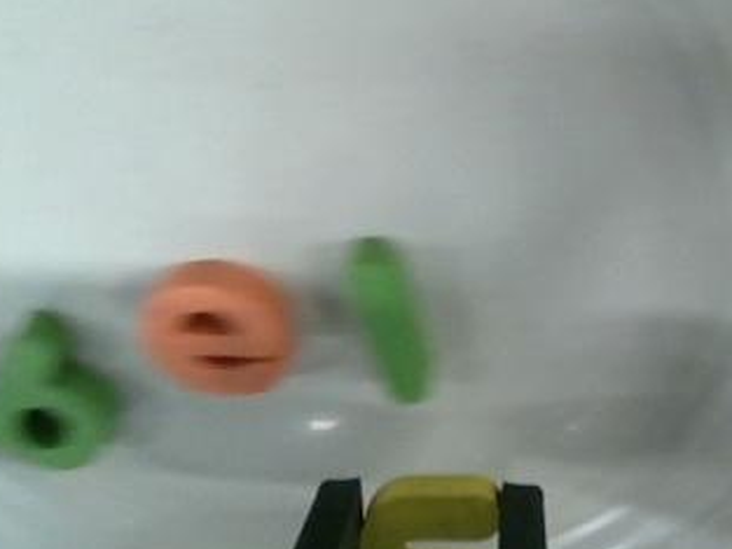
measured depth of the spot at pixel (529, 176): 0.15 meters
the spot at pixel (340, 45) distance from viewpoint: 0.14 meters
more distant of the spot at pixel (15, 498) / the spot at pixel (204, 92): The spot at pixel (15, 498)
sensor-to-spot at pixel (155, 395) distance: 0.19 meters
